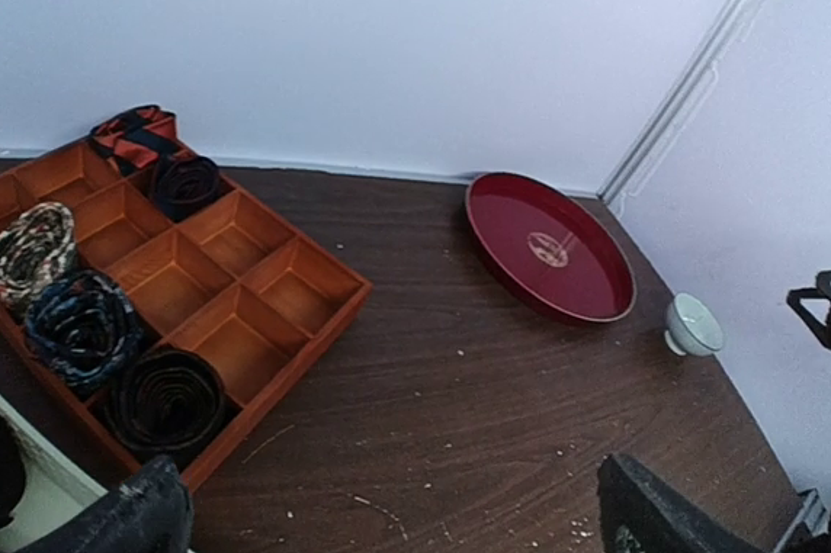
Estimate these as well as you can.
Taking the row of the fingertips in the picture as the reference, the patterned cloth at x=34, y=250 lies above it.
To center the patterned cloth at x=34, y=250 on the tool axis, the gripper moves 28 cm left and 5 cm down.
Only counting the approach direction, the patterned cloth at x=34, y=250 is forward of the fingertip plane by 21 cm.
